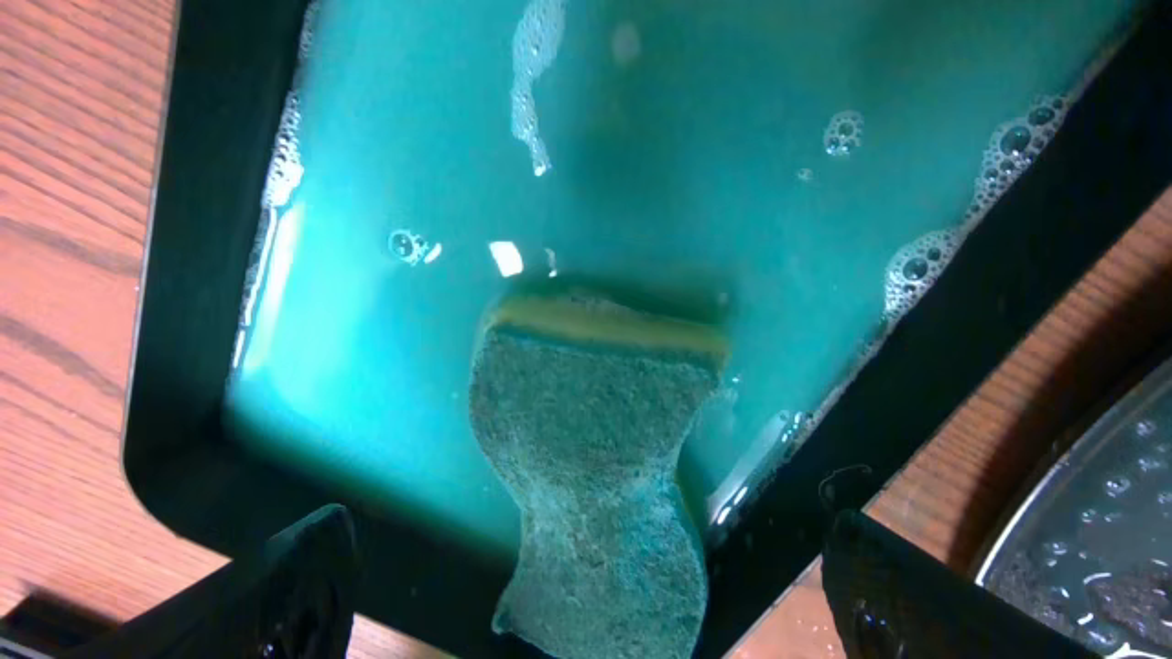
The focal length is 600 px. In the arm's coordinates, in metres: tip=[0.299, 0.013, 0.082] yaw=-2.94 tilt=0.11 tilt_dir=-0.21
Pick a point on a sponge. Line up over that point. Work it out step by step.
Sponge: pixel (596, 374)
Going straight down, the gripper lands at: (609, 379)
Error right in the image ≈ -0.004 m
Error up in the image ≈ 0.002 m
Image right, in the arm's axes = (cos(yaw), sin(yaw)) = (cos(-2.94), sin(-2.94)) = (-0.980, -0.200)
Image up, in the arm's axes = (-sin(yaw), cos(yaw)) = (0.200, -0.980)
Move = error right × image right + error up × image up = -0.004 × (-0.980, -0.200) + 0.002 × (0.200, -0.980) = (0.004, -0.001) m
New position = tip + move = (0.299, 0.013) + (0.004, -0.001) = (0.303, 0.012) m
Length of the move = √(0.004² + (-0.001)²) = 0.004 m
Lined up already (within 0.02 m)? 0.004 < 0.02, so yes
